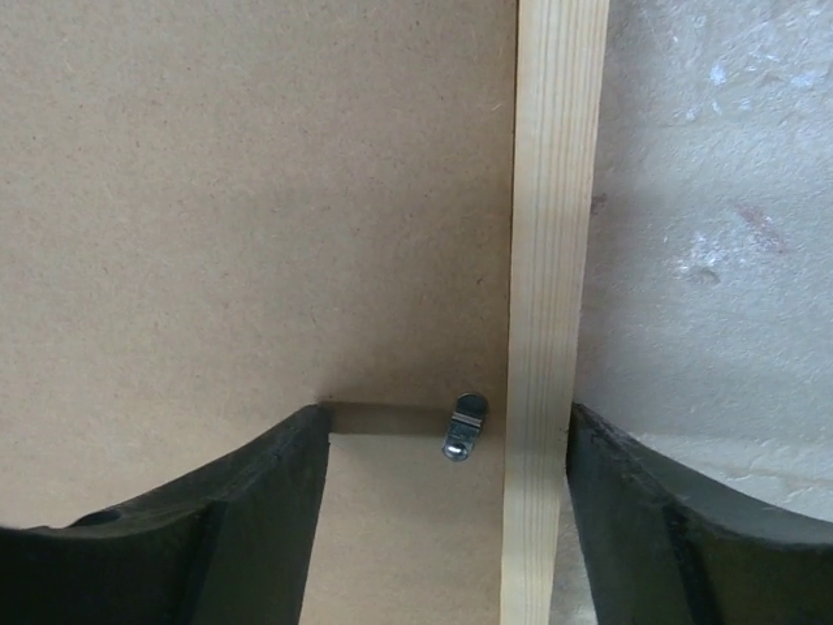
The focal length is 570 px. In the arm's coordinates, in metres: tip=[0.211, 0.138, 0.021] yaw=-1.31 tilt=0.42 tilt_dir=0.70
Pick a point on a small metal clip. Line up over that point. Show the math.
Small metal clip: at (469, 416)
Spot straight below the gripper: (447, 420)
Offset right in the image ≈ 0.006 m
Offset up in the image ≈ 0.003 m
Image right, in the arm's axes = (cos(yaw), sin(yaw)) = (cos(-1.31), sin(-1.31)) = (0.258, -0.966)
Image up, in the arm's axes = (-sin(yaw), cos(yaw)) = (0.966, 0.258)
Move = offset right × image right + offset up × image up = 0.006 × (0.258, -0.966) + 0.003 × (0.966, 0.258) = (0.004, -0.005) m
Target = tip + move = (0.211, 0.138) + (0.004, -0.005) = (0.215, 0.133) m
Length of the move = √(0.004² + (-0.005)²) = 0.006 m
Lined up before moving (within 0.02 m)? 0.006 < 0.02, so yes
